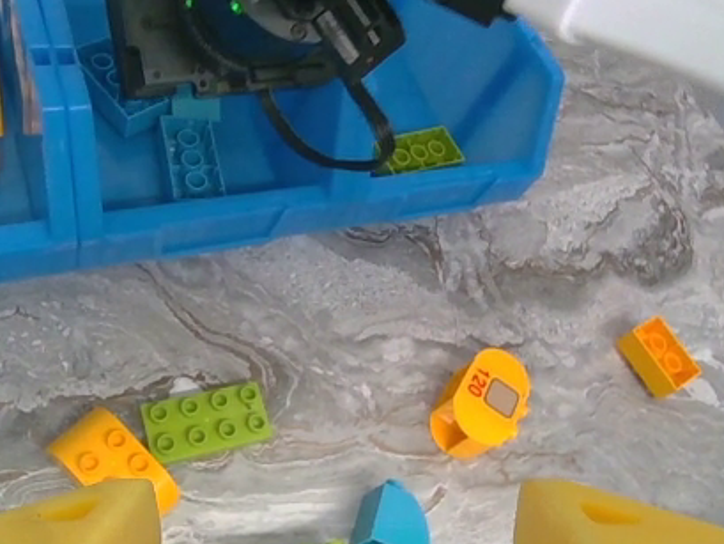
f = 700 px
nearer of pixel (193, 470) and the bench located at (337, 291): pixel (193, 470)
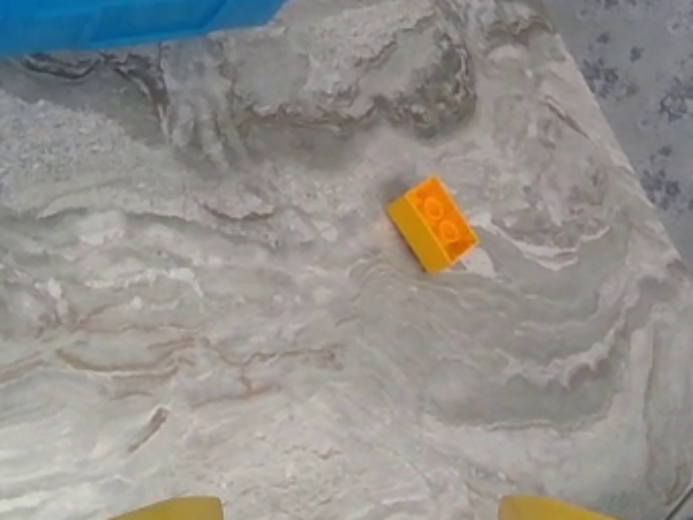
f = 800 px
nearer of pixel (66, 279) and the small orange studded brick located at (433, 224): pixel (66, 279)
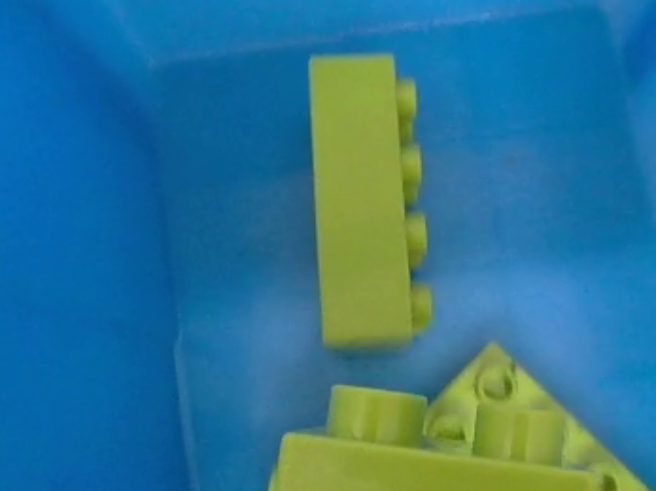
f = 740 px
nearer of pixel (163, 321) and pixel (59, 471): pixel (59, 471)
